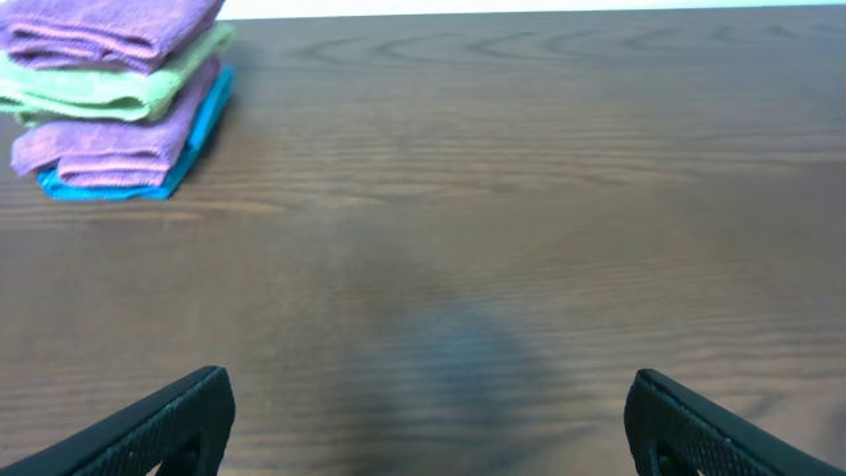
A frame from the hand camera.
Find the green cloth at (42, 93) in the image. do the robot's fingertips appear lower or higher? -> lower
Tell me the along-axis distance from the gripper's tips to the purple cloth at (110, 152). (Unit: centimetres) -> 22.1 centimetres
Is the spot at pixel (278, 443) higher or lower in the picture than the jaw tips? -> lower
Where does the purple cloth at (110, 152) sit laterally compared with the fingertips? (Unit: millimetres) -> left: 220 millimetres
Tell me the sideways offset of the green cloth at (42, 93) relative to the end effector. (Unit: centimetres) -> left: 25.2 centimetres
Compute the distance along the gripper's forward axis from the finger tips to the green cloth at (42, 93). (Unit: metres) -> 0.222 metres
